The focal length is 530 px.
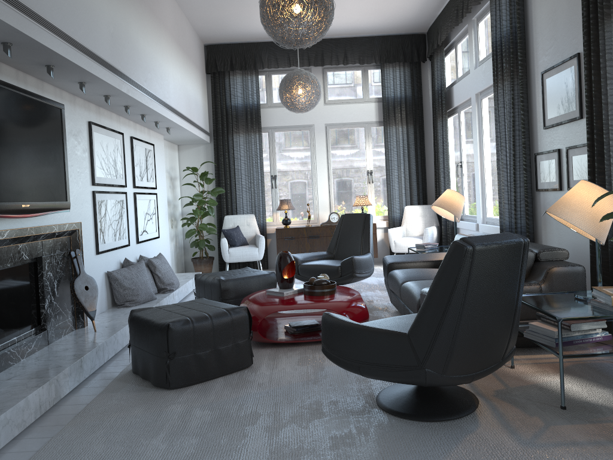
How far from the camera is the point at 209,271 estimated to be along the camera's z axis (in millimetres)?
7276

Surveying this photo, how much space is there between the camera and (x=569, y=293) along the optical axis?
9.50ft

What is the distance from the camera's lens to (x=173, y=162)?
24.6ft

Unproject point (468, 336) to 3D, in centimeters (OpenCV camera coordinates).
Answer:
(65, 51, 212)

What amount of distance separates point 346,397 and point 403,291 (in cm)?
138

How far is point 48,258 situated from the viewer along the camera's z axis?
3.45 metres

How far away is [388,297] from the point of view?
16.8ft

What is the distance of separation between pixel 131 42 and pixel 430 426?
3635 millimetres

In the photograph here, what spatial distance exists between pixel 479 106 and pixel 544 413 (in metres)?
4.34

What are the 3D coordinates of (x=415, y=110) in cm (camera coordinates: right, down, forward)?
(159, -142, 770)

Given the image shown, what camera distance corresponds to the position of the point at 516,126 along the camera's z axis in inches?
184

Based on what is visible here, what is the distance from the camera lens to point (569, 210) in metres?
2.66

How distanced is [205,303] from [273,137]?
15.6 ft

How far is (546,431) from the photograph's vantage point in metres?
2.16

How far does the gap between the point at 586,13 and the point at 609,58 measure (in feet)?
1.29

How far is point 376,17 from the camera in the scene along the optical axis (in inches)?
272

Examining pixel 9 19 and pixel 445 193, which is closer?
pixel 9 19

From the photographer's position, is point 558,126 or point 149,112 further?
point 149,112

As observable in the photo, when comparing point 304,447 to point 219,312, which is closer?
point 304,447

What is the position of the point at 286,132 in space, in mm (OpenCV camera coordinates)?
(-296, -1123, 7836)

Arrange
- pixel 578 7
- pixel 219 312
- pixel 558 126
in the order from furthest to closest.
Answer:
pixel 558 126
pixel 578 7
pixel 219 312

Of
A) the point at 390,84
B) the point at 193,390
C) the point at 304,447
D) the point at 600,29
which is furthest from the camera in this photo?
the point at 390,84

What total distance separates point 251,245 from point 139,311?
13.6 ft
